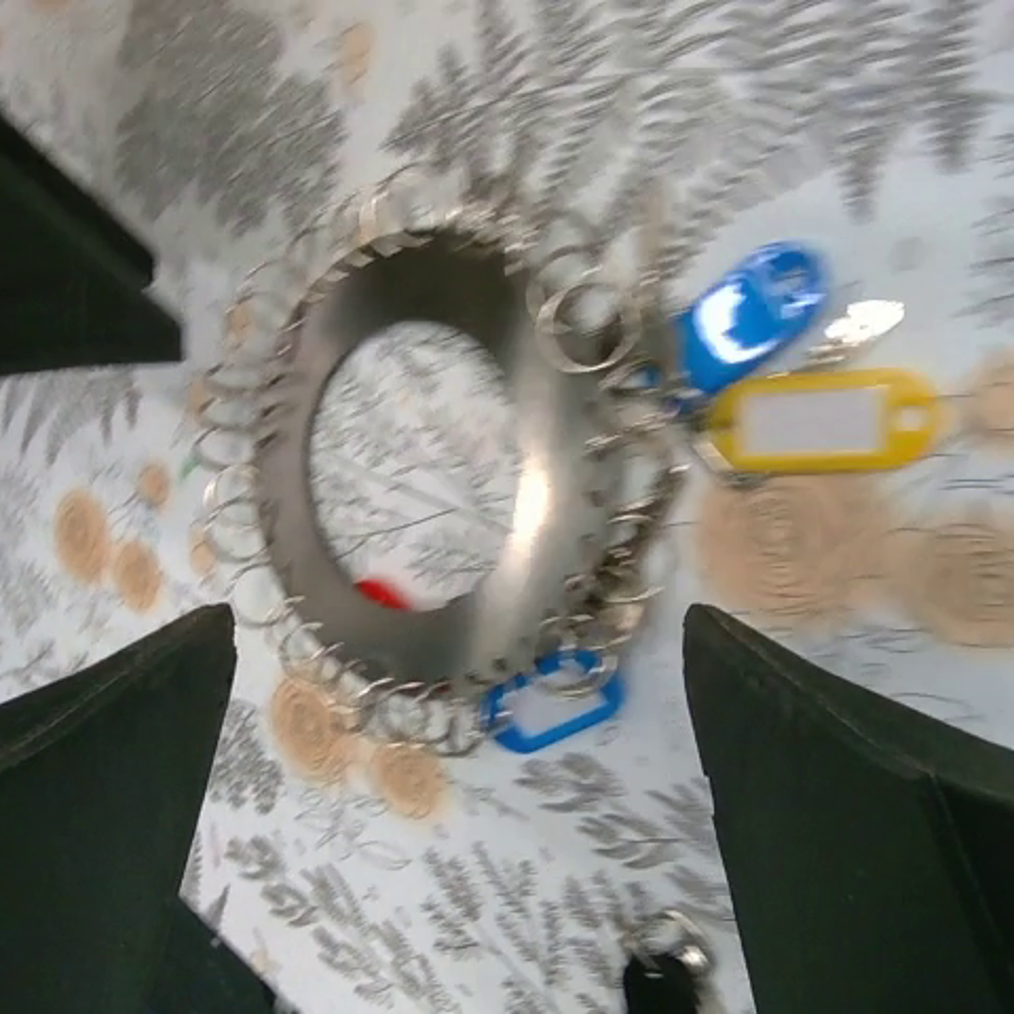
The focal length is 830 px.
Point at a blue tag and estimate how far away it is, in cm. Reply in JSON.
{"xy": [765, 305], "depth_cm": 19.1}
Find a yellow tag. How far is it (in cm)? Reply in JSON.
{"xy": [850, 421], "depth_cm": 18.7}
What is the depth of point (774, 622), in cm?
20.0
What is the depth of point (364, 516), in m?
0.268
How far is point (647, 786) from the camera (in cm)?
22.1
